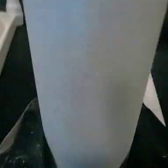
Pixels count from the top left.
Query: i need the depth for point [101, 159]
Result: 6.6 centimetres
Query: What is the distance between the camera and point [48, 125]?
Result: 6.3 centimetres
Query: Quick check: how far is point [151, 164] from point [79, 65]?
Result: 4.5 centimetres
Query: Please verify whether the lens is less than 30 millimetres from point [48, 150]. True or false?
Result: False
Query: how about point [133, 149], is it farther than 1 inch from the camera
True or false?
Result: True
